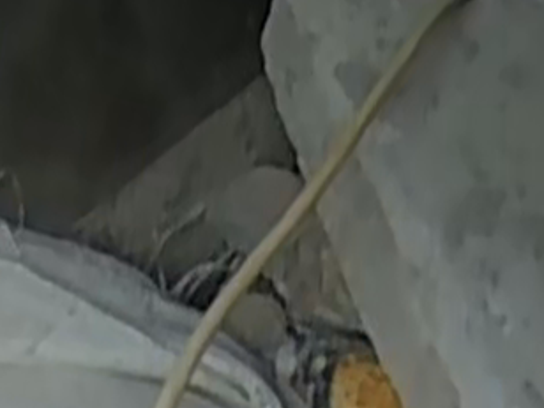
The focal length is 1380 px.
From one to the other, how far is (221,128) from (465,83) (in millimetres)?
141

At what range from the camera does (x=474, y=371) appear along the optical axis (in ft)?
1.733

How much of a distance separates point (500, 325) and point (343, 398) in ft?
0.380

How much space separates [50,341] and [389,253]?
0.143 metres

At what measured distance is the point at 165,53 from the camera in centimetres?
63.5

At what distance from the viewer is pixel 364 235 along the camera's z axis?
587 mm

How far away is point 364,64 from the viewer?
0.578 m

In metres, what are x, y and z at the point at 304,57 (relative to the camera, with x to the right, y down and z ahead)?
(0.015, -0.065, 0.605)

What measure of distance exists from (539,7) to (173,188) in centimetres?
20.0

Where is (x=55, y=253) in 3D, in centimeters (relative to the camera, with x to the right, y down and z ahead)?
(-9.4, 2.1, 61.0)

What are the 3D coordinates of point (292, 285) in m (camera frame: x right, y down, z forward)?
(0.010, 0.040, 0.689)

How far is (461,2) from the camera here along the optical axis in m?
0.628

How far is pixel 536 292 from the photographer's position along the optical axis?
0.553 meters

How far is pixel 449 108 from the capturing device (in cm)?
59.1

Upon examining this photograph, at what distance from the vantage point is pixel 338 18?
0.596 metres

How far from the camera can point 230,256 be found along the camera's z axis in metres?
0.726

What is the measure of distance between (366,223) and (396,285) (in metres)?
0.031
